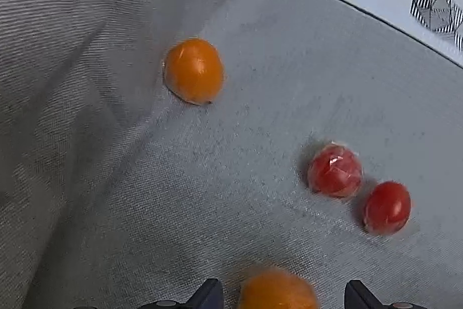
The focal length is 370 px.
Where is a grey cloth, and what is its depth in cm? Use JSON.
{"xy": [56, 182], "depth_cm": 15.2}
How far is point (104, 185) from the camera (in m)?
0.195
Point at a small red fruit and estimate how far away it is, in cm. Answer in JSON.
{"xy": [387, 209], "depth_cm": 21.8}
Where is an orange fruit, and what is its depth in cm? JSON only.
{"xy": [192, 64], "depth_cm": 21.0}
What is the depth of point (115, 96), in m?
0.180
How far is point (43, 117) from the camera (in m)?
0.129
